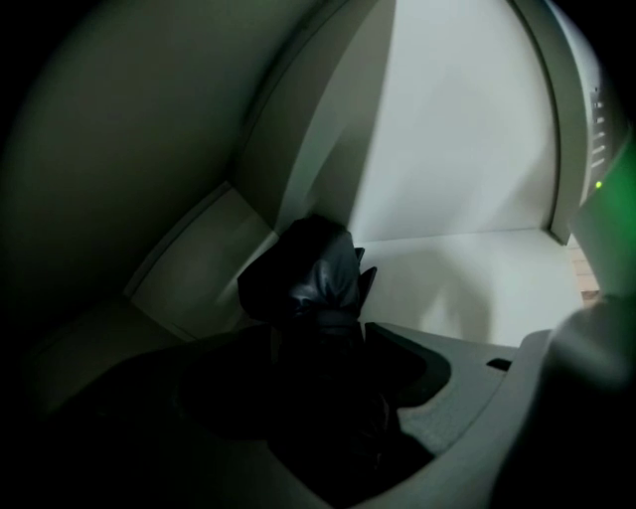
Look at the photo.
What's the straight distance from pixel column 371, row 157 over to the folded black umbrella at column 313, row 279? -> 11.1 centimetres.
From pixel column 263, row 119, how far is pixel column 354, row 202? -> 13.7 centimetres.
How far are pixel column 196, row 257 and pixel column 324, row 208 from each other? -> 24.5 centimetres.
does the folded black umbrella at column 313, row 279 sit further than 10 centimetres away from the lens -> No.
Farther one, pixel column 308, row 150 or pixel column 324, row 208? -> Pixel column 324, row 208.
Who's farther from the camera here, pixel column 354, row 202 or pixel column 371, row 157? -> Pixel column 354, row 202.
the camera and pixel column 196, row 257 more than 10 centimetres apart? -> Yes.
